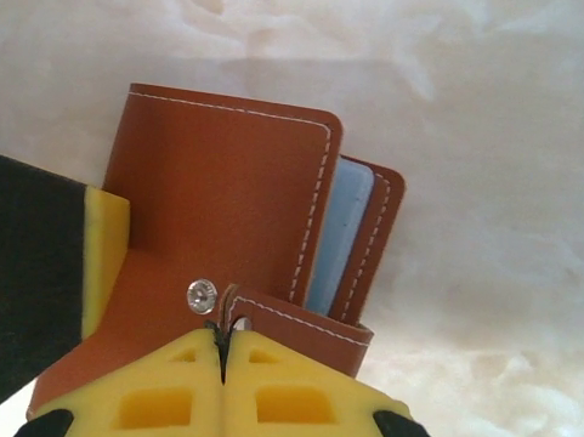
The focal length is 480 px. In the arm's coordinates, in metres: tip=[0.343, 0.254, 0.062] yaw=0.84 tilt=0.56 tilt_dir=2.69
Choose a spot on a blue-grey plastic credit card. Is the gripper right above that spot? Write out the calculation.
Blue-grey plastic credit card: pixel (334, 233)
Spot straight below the gripper: (252, 308)
Gap right in the image ≈ 0.024 m
Gap up in the image ≈ 0.023 m
Image right, in the arm's axes = (cos(yaw), sin(yaw)) = (cos(0.84), sin(0.84)) = (0.667, 0.745)
Image up, in the arm's axes = (-sin(yaw), cos(yaw)) = (-0.745, 0.667)
Move = gap right * image right + gap up * image up = 0.024 * (0.667, 0.745) + 0.023 * (-0.745, 0.667) = (-0.001, 0.033) m
Target = tip + move = (0.343, 0.254) + (-0.001, 0.033) = (0.342, 0.287) m
Distance to move = sqrt((-0.001)^2 + 0.033^2) = 0.033 m
Lined up (within 0.02 m)? 0.033 >= 0.02, so no
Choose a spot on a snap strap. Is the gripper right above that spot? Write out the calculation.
Snap strap: pixel (301, 324)
Spot straight below the gripper: (252, 308)
Gap right in the image ≈ 0.016 m
Gap up in the image ≈ 0.002 m
Image right, in the arm's axes = (cos(yaw), sin(yaw)) = (cos(0.84), sin(0.84)) = (0.667, 0.745)
Image up, in the arm's axes = (-sin(yaw), cos(yaw)) = (-0.745, 0.667)
Move = gap right * image right + gap up * image up = 0.016 * (0.667, 0.745) + 0.002 * (-0.745, 0.667) = (0.009, 0.013) m
Target = tip + move = (0.343, 0.254) + (0.009, 0.013) = (0.352, 0.267) m
Distance to move = sqrt(0.009^2 + 0.013^2) = 0.016 m
Lined up (within 0.02 m)? 0.016 < 0.02, so yes
